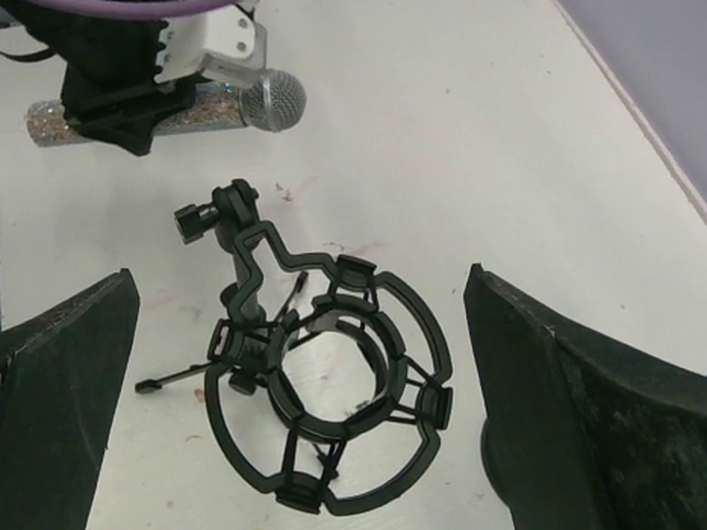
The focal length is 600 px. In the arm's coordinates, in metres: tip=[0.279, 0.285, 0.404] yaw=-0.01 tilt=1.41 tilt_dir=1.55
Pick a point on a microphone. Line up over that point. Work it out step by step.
Microphone: at (186, 112)
Where the gripper would land: (289, 378)
Gap right in the picture ≈ -0.080 m
Gap up in the picture ≈ 0.238 m
Picture right, in the arm's axes = (cos(yaw), sin(yaw)) = (cos(-0.01), sin(-0.01)) = (1.000, -0.010)
Picture up, in the arm's axes = (-sin(yaw), cos(yaw)) = (0.010, 1.000)
Move = gap right * picture right + gap up * picture up = -0.080 * (1.000, -0.010) + 0.238 * (0.010, 1.000) = (-0.078, 0.239) m
Target = tip + move = (0.279, 0.285) + (-0.078, 0.239) = (0.201, 0.524) m
Length of the move = sqrt((-0.078)^2 + 0.239^2) = 0.251 m
Already lined up (within 0.02 m)? 0.251 >= 0.02, so no
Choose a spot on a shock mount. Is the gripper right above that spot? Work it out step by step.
Shock mount: at (329, 394)
Where the gripper would land: (289, 378)
Gap right in the picture ≈ 0.042 m
Gap up in the picture ≈ 0.065 m, after correcting for the viewing angle (in raw pixels, the point is below the landing spot)
Picture right, in the arm's axes = (cos(yaw), sin(yaw)) = (cos(-0.01), sin(-0.01)) = (1.000, -0.010)
Picture up, in the arm's axes = (-sin(yaw), cos(yaw)) = (0.010, 1.000)
Move = gap right * picture right + gap up * picture up = 0.042 * (1.000, -0.010) + 0.065 * (0.010, 1.000) = (0.043, 0.065) m
Target = tip + move = (0.279, 0.285) + (0.043, 0.065) = (0.322, 0.350) m
Length of the move = sqrt(0.043^2 + 0.065^2) = 0.078 m
Lined up (within 0.02 m)? 0.078 >= 0.02, so no
